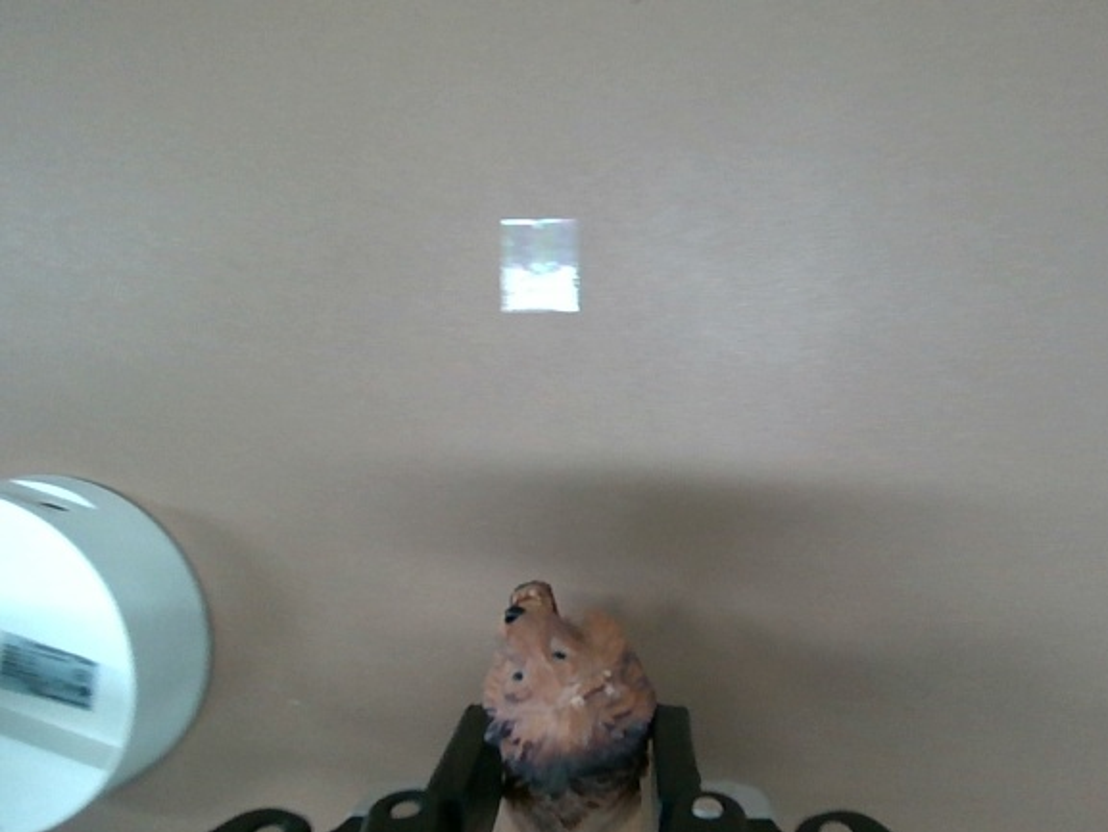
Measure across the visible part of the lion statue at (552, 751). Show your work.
Actual size ≈ 2.9 cm
Endpoints: (498, 751), (648, 751)
Size in pixels = 648 - 498 = 150 px
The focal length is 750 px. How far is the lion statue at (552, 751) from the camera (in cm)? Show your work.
Distance from the camera = focal length · actual size / size in pixels = 750 · 2.9 / 150 = 14.5 cm
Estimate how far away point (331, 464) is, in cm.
25.7
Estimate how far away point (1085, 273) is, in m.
0.228
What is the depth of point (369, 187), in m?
0.245
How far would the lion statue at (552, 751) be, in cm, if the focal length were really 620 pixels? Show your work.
Distance from the camera = focal length · actual size / size in pixels = 620 · 2.9 / 150 = 12.0 cm
